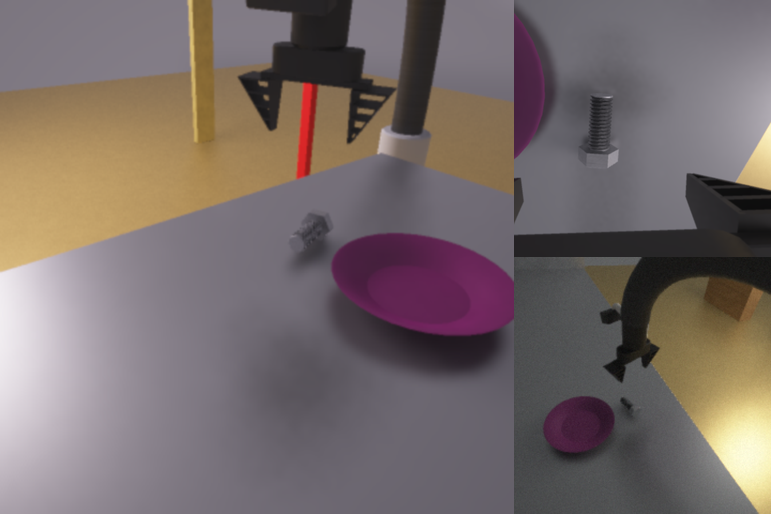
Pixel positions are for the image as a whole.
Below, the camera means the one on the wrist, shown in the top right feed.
Which one is closer to the lens, point 612,225 or the bolt @ 599,135, in this image?
The bolt @ 599,135 is closer.
Work out how much farther point 748,139 lies from the camera than point 618,33 does.
My estimate is 0.039 m.
Please tell me the depth of point 717,110 as seen from the camera.
Estimated at 0.247 m.
